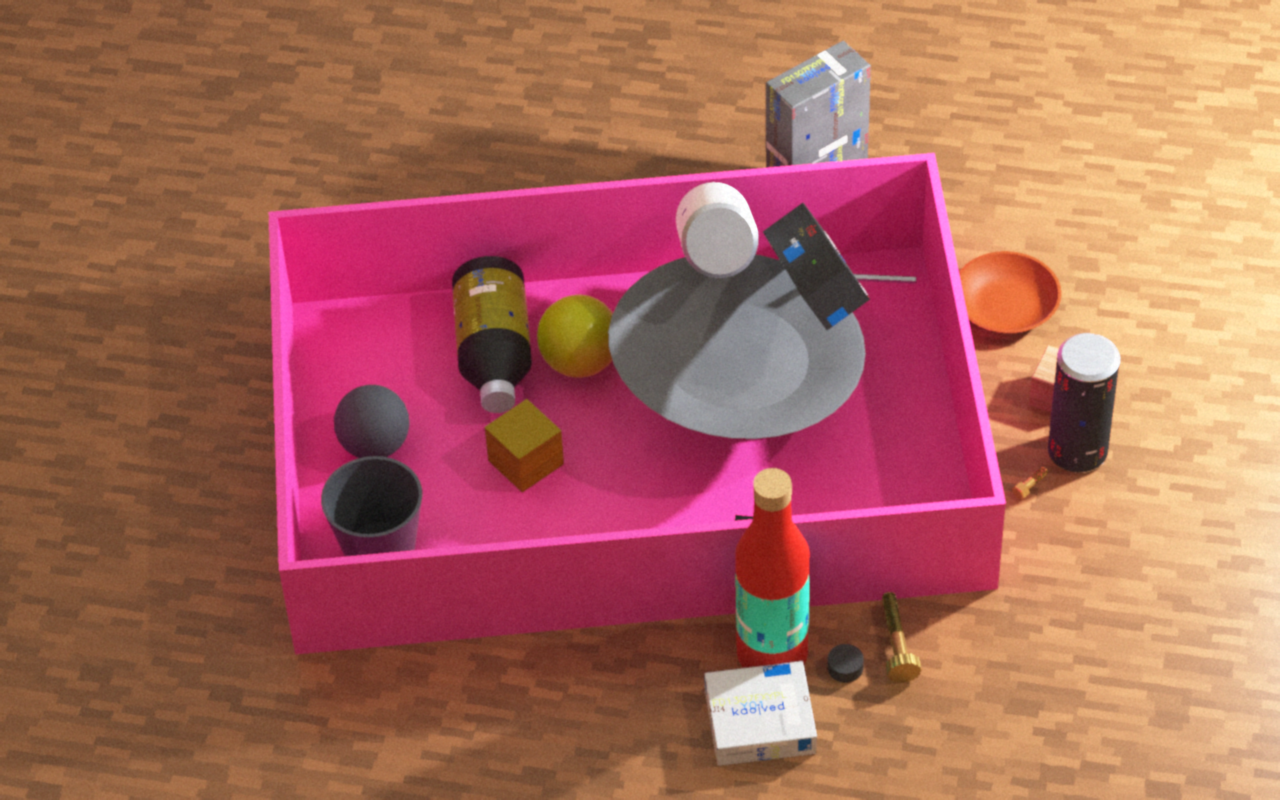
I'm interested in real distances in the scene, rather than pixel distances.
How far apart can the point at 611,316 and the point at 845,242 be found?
9.79 inches

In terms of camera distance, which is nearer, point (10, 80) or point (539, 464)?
point (539, 464)

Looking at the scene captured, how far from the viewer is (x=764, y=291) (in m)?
2.977

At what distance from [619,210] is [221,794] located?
0.653m

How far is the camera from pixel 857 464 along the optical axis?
2933 millimetres

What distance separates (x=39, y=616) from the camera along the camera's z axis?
9.383 ft

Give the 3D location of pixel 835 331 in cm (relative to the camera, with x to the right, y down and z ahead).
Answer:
(17.2, -6.0, 294.3)

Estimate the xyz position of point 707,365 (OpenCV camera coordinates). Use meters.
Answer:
(0.059, -0.030, 2.918)

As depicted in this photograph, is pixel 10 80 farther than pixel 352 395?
Yes

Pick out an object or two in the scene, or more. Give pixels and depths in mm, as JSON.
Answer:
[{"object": "bolt", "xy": [901, 659], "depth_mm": 2770}, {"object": "box", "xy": [815, 266], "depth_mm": 2838}]

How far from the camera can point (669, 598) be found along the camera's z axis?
2814 mm

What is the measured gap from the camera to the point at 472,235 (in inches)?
119.04

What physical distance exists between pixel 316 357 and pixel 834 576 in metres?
0.541

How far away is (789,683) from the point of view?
2.761 metres

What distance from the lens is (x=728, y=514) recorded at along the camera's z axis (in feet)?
9.523

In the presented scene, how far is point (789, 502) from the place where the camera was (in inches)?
104.05

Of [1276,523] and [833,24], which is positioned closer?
[1276,523]

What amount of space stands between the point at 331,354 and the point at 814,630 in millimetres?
530
